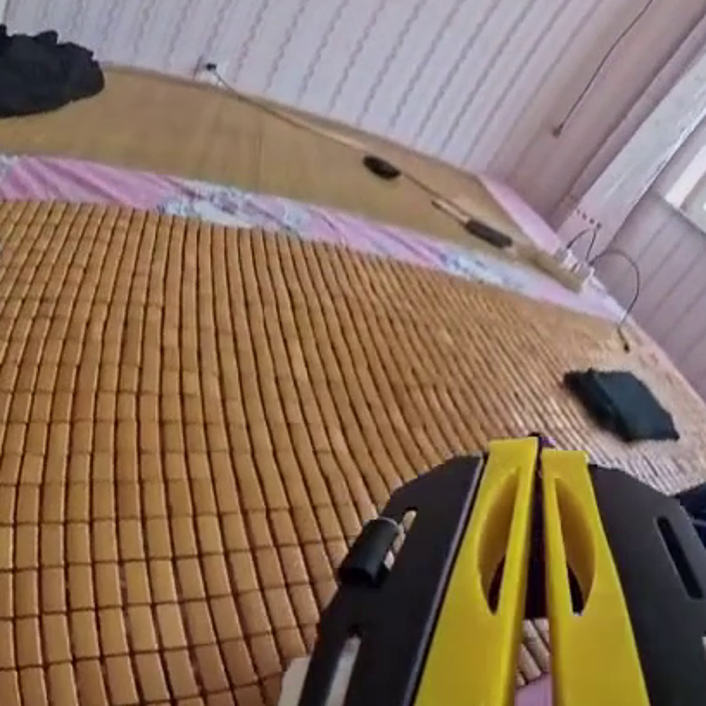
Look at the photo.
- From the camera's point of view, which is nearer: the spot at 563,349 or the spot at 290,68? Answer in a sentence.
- The nearer to the camera, of the spot at 563,349 and the spot at 290,68, is the spot at 563,349.
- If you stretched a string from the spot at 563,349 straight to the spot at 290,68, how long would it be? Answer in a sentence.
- In the real scene, the spot at 563,349 and the spot at 290,68 are separated by 1.48 meters, point to point.
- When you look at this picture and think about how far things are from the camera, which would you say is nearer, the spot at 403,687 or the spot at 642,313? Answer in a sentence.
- In the depth comparison of the spot at 403,687 and the spot at 642,313, the closer one is the spot at 403,687.
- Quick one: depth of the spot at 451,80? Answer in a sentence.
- From the viewpoint of this photo, the spot at 451,80 is 1.91 meters away.
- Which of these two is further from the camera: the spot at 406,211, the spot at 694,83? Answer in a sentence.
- Between the spot at 406,211 and the spot at 694,83, the greater distance from the camera belongs to the spot at 694,83.
